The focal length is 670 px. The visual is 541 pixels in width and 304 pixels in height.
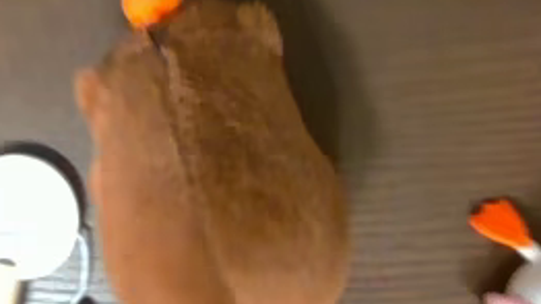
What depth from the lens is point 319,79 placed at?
0.27 m

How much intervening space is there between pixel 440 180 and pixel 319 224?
0.263ft

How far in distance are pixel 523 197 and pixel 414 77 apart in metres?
0.06

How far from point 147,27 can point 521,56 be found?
0.463ft

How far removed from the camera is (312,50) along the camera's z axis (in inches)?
10.39

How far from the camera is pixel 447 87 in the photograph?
26.9 cm

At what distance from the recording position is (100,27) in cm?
25.7

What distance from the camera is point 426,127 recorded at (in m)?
0.27

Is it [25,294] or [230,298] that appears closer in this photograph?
[230,298]

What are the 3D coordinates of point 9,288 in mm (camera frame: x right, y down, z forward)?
(-106, 56, 261)

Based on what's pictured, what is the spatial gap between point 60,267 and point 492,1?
19.6cm

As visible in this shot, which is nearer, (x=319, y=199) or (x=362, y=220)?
(x=319, y=199)

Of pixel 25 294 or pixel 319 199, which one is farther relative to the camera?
pixel 25 294

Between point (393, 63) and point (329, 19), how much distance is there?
0.095 feet

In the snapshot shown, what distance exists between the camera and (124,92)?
0.20m

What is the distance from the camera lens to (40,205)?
0.850ft

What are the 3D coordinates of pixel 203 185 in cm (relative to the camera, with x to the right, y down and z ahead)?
(-2.0, 1.0, 19.6)

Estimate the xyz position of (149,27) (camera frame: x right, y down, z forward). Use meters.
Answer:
(-0.040, -0.041, 0.216)

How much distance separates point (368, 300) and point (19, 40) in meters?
0.17

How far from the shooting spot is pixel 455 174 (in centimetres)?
27.4

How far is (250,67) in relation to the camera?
216 mm
